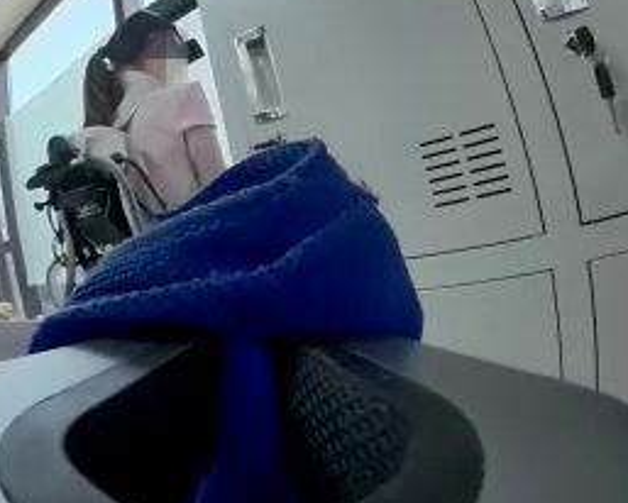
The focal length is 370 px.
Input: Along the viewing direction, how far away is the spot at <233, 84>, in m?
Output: 0.381 m or so.
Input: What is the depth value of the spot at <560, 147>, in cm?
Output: It's about 27.5 cm away.
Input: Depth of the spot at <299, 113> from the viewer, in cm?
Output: It's about 35.9 cm away.
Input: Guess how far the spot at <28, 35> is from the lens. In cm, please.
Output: It's 182.4 cm away.
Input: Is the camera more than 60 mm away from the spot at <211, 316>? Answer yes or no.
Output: yes
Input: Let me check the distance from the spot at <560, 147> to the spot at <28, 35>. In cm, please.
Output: Close to 304.2 cm.
